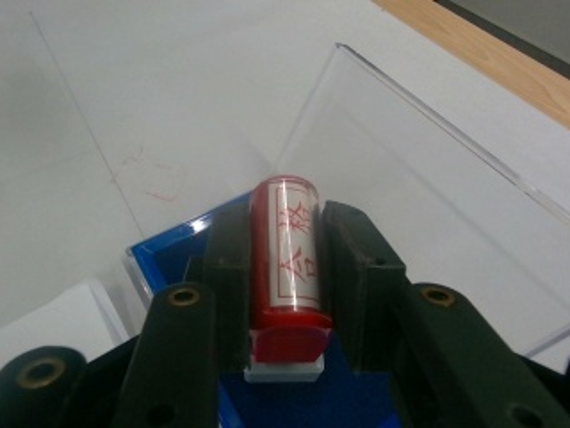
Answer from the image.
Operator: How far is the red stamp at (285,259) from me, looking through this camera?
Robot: 8.9 cm
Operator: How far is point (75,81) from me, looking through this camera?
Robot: 28.1 cm
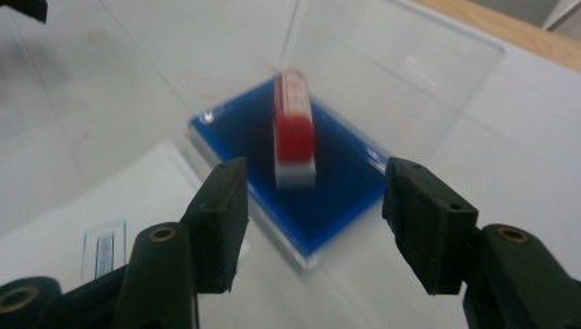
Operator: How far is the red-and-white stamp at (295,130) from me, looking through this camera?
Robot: 16.3 cm
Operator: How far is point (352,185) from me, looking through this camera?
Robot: 18.2 cm
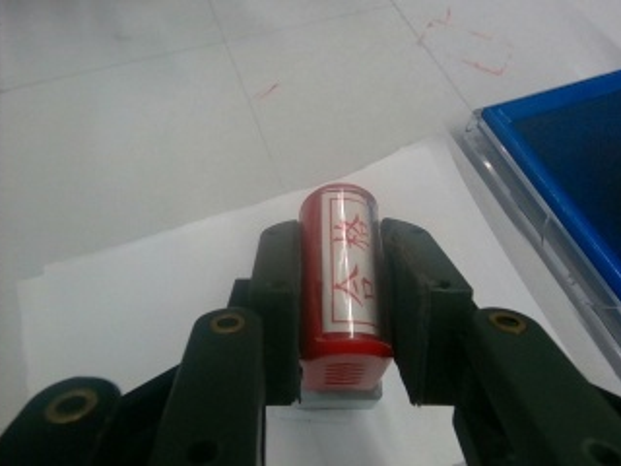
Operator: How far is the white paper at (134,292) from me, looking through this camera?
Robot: 14.0 cm
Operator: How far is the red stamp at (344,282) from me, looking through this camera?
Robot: 8.8 cm
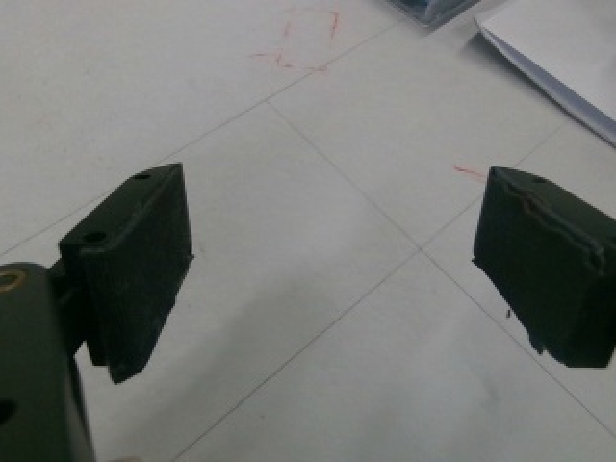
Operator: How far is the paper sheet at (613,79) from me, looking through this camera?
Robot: 18.3 cm
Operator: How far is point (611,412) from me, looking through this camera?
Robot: 12.7 cm
